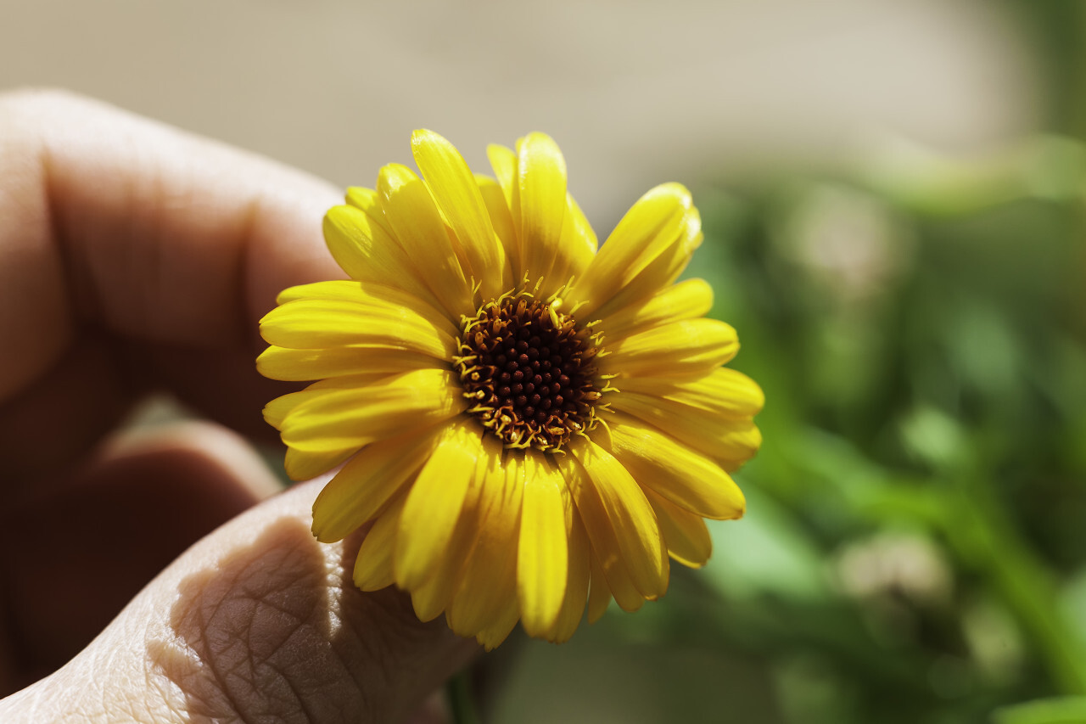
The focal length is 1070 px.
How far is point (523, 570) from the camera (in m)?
0.092
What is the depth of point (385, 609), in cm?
10.8
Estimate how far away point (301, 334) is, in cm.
9.3
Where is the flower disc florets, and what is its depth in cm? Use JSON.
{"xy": [529, 372], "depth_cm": 10.8}
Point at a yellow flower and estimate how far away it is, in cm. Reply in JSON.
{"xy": [509, 391], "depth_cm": 10.5}
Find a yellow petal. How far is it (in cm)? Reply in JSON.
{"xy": [491, 546], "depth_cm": 9.4}
